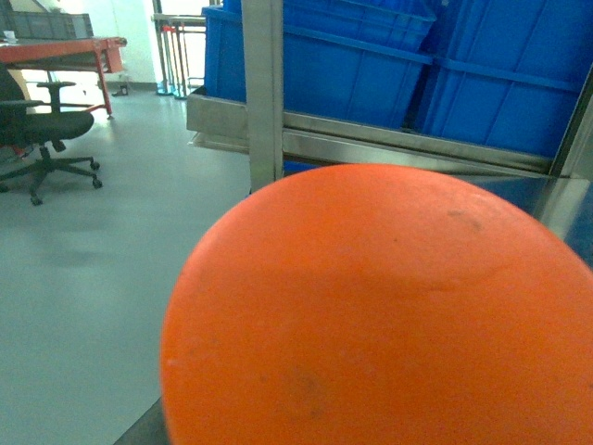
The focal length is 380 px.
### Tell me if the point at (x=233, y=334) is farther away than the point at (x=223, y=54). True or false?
False

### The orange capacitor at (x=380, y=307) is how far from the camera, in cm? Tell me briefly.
The camera is 6.5 cm from the orange capacitor at (x=380, y=307).

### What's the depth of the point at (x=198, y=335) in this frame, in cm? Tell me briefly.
I'd say 6.5 cm.

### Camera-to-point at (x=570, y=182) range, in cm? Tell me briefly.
Estimated at 73.0 cm.

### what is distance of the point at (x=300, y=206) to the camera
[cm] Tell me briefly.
About 8.3 cm.

